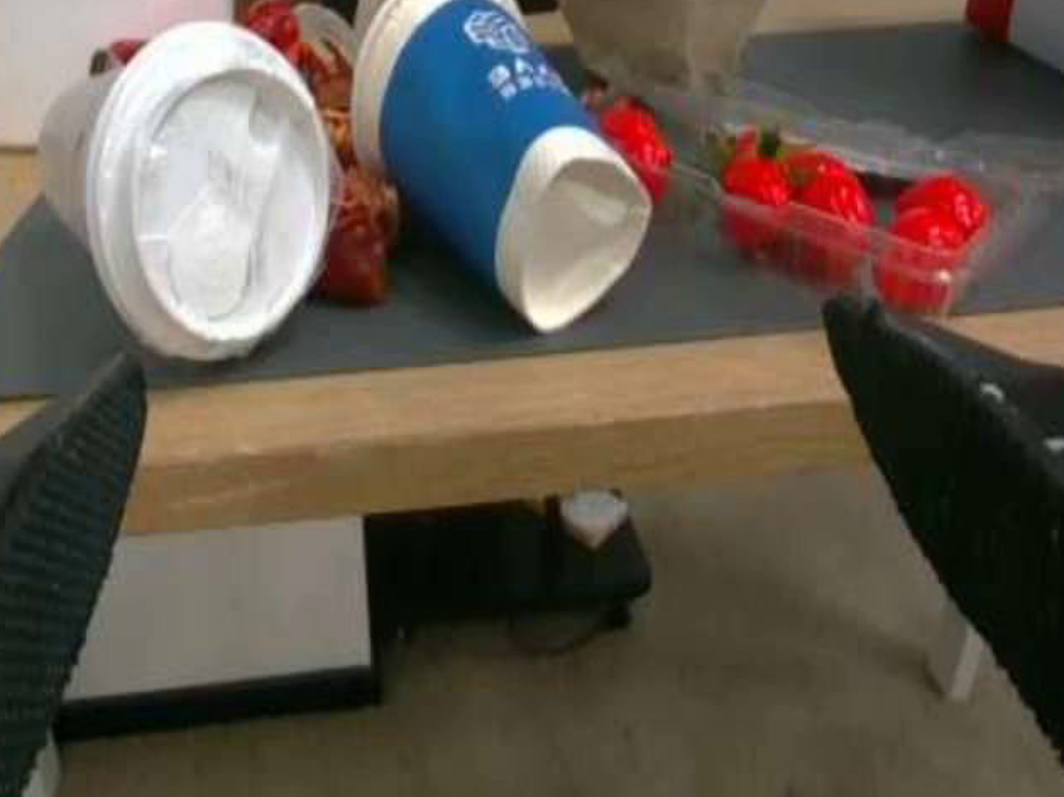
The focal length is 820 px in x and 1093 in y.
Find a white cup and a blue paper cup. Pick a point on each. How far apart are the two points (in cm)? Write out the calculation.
White cup: at (183, 159), depth: about 25.0 cm
Blue paper cup: at (471, 117), depth: about 29.4 cm
Difference in the image plane: about 9.2 cm
Depth difference = 29.4 - 25.0 = 4.4 cm
Straight-line distance = sqrt(difference in the image plane^2 + depth difference^2) = sqrt(9.2^2 + 4.4^2) = 10.2 cm
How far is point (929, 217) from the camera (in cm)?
29.5
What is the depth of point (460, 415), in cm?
25.5
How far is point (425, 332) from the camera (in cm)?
29.5
